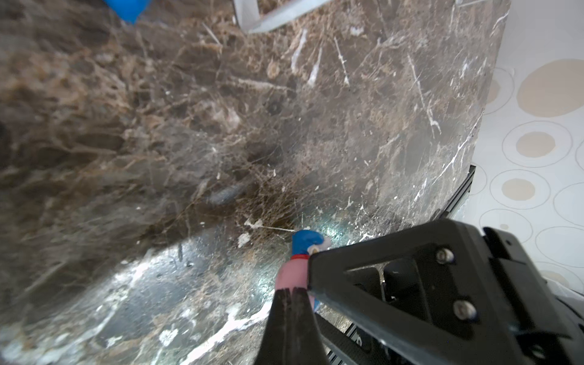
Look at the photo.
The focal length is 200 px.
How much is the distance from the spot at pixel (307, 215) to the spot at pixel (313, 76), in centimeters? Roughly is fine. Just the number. 9
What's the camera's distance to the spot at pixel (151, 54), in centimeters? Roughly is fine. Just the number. 8
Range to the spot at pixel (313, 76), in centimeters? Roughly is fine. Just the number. 13
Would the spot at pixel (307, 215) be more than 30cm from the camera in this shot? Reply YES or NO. NO
